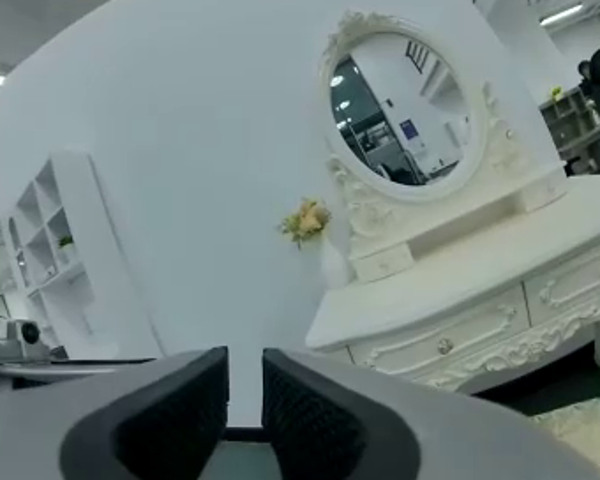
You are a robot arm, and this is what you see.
**dist the spot at 216,60 to the spot at 195,133, in cm? Return JSON.**
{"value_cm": 32.5}

**What's the range from the camera to the spot at 170,131, in cm? Return JSON.**
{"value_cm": 104.5}

**depth of the spot at 450,179
Report lengths in cm. Return JSON.**
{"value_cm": 83.2}

**Distance from the spot at 170,131 to the spot at 450,179, in cm? Return JSON.**
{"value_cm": 113.2}

**distance camera the spot at 92,62
Report lengths in cm. Return JSON.**
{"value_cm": 107.6}

**the spot at 216,60 vs the spot at 59,258, which is further away
Return JSON.**
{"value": "spot at 59,258"}

**Tell me how far it is between the spot at 43,311 and the spot at 92,62. Report lengths in cm. Return JSON.**
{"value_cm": 168.3}

